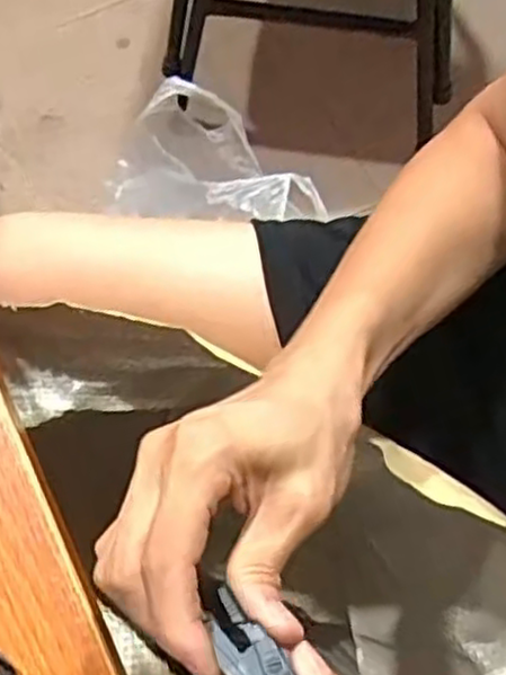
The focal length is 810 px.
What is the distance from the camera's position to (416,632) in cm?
49.6

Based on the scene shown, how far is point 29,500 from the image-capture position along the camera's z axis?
1.093ft

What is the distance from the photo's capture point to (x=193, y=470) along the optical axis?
0.249 metres

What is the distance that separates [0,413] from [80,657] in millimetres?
112

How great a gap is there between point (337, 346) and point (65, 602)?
0.492 feet

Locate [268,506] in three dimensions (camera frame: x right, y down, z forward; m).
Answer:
(0.005, 0.057, 0.265)

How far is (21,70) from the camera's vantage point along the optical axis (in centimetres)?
125.0

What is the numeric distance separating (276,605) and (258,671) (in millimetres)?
21

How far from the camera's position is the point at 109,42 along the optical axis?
128.3 cm

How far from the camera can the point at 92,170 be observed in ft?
3.829

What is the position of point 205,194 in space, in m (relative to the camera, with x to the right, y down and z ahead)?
(-0.054, -0.151, 0.881)

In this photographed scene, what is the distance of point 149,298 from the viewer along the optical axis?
47.9 centimetres

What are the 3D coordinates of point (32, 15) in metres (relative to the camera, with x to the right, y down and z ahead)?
(-0.353, -0.504, 1.294)

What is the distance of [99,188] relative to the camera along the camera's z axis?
1.146m

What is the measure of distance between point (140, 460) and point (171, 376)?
22.7cm

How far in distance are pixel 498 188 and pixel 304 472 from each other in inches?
7.63

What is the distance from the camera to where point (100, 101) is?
1230 mm

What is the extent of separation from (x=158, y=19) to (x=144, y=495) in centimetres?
118.1
